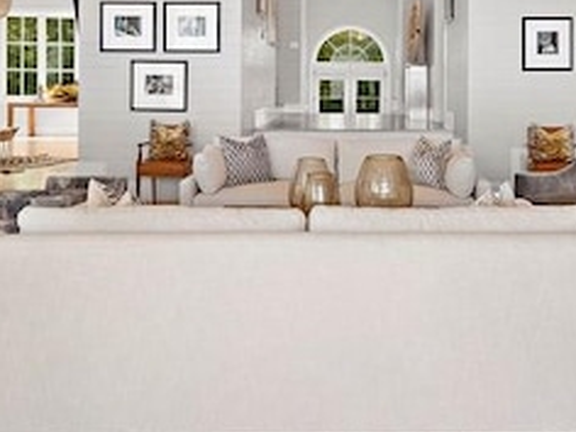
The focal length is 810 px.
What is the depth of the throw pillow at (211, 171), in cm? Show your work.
Edge pixels: (210, 142), (210, 194)
Physical size ~ 36.0 cm
Size in pixels = 194 - 142 = 52 px
Distance = focal length * physical size / size in pixels = 810 * 36.0 / 52 = 560.8 cm
